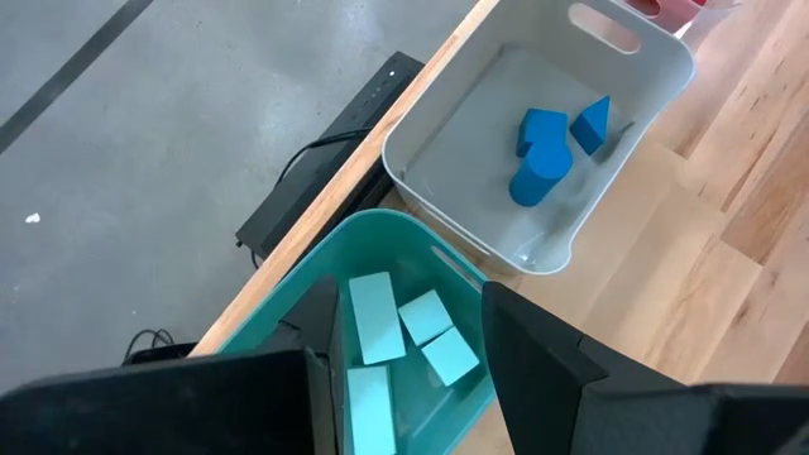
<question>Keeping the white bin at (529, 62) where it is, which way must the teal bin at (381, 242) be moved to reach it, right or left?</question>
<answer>right</answer>
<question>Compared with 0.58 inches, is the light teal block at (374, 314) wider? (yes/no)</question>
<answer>yes</answer>
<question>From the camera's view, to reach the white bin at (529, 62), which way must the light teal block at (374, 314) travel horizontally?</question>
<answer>right</answer>
